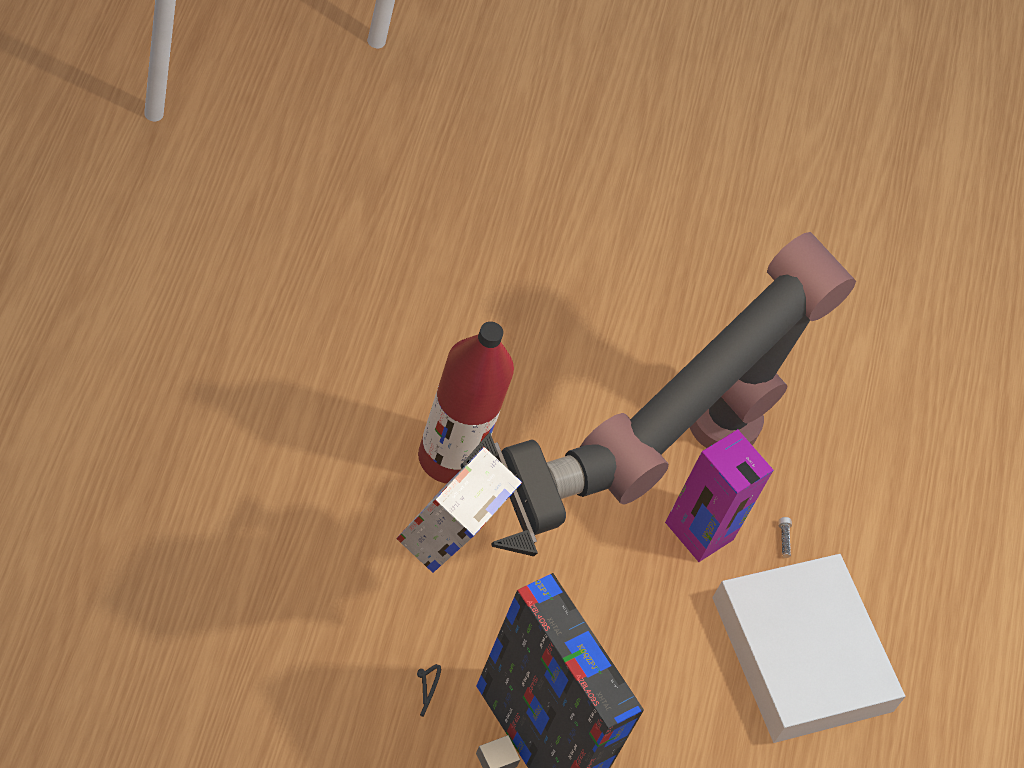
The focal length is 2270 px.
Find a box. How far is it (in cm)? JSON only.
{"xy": [807, 647], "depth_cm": 301.3}
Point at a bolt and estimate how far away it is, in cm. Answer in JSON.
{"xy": [785, 535], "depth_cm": 314.5}
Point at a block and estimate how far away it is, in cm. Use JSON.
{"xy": [498, 754], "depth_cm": 287.1}
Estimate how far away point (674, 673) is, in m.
3.01
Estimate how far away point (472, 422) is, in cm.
296.8
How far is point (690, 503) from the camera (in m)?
3.06
